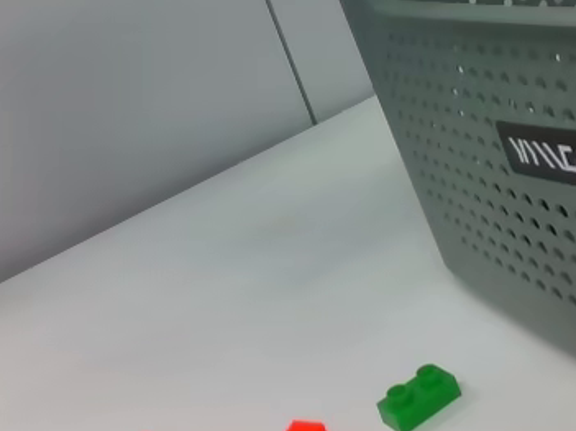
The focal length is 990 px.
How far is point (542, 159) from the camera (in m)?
0.355
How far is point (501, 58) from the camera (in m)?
0.346
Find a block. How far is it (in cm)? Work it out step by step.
Position in the image: (411, 403)
Edges: (384, 420), (451, 375)
Span in the image = √((451 - 384)² + (420 - 375)²) = 81 px
Actual span ≈ 3.3 cm
Distance from the camera = focal length × actual span / span in the image = 990 × 3.3 / 81 = 40.3 cm
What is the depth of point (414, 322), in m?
0.482
